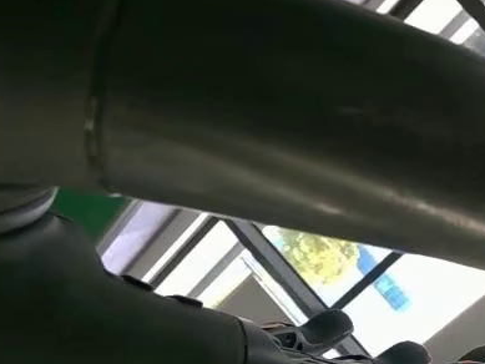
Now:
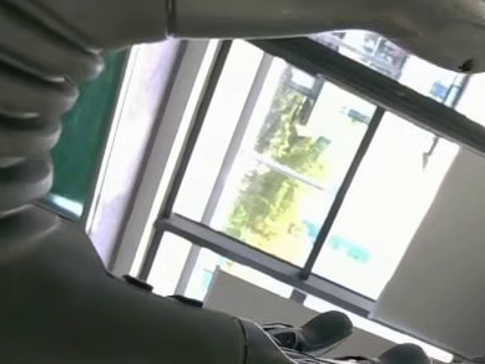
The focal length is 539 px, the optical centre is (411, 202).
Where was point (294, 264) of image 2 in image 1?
[322, 302]
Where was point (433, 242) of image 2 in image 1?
[462, 341]
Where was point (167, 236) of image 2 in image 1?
[220, 225]
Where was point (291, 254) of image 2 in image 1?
[322, 291]
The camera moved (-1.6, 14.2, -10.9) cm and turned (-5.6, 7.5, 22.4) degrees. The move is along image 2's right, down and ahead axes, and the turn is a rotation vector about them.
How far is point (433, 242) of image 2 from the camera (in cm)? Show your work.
In image 1: (462, 341)
Lens distortion: small
Corrected for the turn = (462, 341) rotated by (5.6, -7.5, -22.4) degrees = (430, 271)
Parallax in y = 271 − 242 = 29 px
Pixels from centre = 271 − 202 = 69 px
Depth = (focal length × move down − pixels from centre × move ahead) / parallax = (539 × 14.2 − 69 × (-10.9)) / 29 = (7653.8 − (-752.1)) / 29 = 8405.9 / 29 = 289.9 cm
